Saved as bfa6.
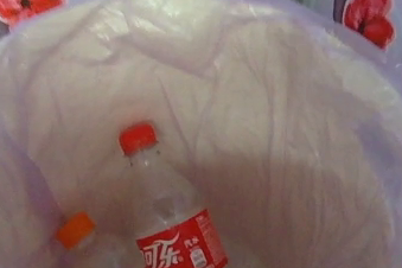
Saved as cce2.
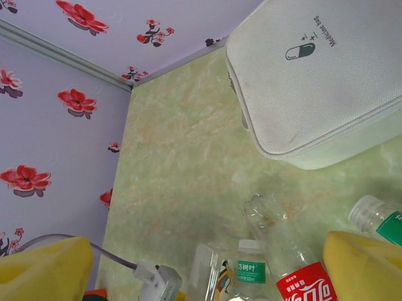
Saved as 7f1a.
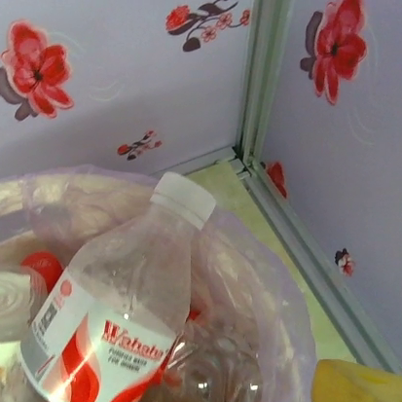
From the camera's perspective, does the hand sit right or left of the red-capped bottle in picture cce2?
Left.
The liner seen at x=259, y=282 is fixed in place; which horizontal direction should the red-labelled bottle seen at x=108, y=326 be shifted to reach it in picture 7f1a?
Right.
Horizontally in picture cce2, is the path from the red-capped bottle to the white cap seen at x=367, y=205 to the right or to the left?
Right.
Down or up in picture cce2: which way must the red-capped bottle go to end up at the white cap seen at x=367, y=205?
Up.
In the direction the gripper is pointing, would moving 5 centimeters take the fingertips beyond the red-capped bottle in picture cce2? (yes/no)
No.
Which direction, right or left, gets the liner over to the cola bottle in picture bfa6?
Left.
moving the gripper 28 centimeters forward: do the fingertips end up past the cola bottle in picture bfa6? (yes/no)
Yes.
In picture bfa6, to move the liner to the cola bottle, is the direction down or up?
Down.
